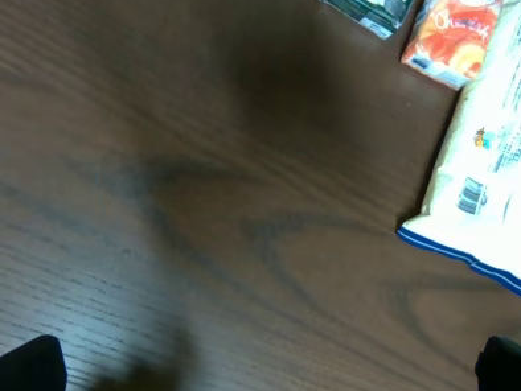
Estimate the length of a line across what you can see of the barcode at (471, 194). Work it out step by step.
Physical size: about 2.3 cm
Edges: (466, 212), (476, 181)
Apparent size = sqrt((476 - 466)^2 + (212 - 181)^2) = 33 px
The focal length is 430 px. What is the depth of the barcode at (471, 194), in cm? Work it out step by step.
Distance = focal length * physical size / apparent size = 430 * 2.3 / 33 = 30.0 cm
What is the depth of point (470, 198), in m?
0.295
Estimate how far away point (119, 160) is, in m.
0.268
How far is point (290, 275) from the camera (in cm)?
29.2
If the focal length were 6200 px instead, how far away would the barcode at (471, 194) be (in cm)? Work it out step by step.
Distance = focal length * physical size / apparent size = 6200 * 2.3 / 33 = 432.1 cm
